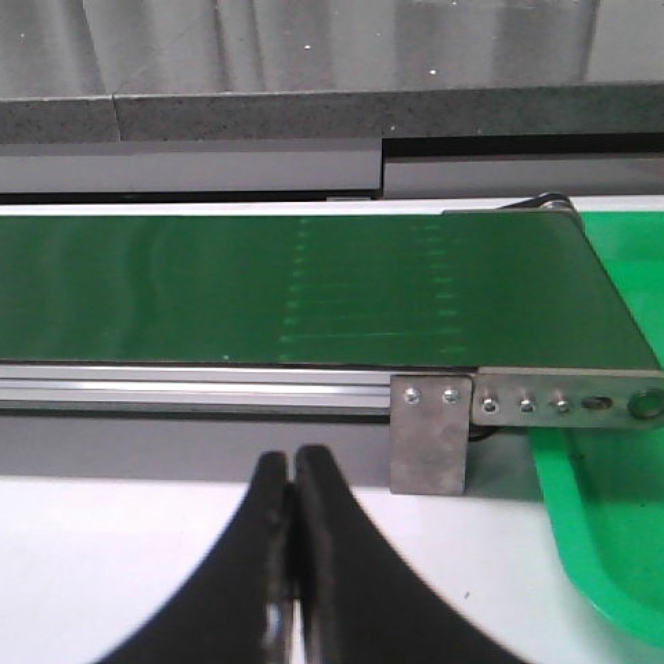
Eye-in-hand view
### What's the minimum gripper opening that fits around the metal bracket?
[A] 1.3 cm [B] 3.3 cm [C] 2.0 cm
B

### what is distance between the metal bracket at column 429, row 404 and the green tray at column 642, row 504
[A] 10.6 cm [B] 5.6 cm [C] 2.9 cm [D] 20.3 cm
A

